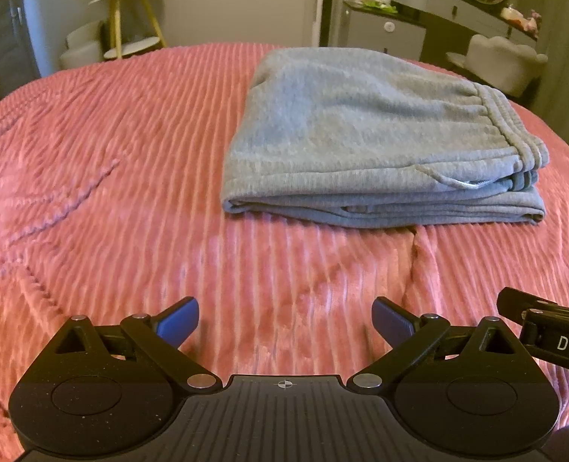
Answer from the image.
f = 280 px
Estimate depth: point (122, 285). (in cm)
18.4
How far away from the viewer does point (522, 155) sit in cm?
19.4
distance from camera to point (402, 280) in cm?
19.3
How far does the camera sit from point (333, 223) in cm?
22.4
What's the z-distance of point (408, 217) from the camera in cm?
22.2
